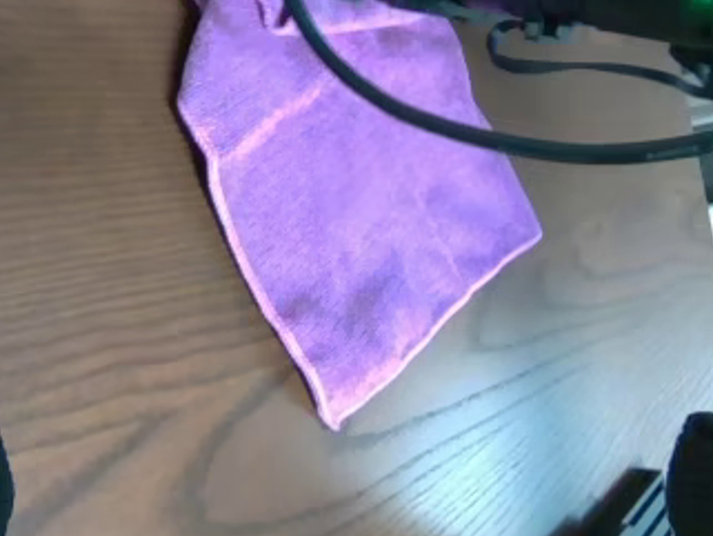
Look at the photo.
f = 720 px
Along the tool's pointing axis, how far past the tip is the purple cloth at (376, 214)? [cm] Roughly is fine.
30
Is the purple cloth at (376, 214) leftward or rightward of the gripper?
right
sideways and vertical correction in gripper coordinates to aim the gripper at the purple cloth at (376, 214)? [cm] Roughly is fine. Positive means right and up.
(3, -12)
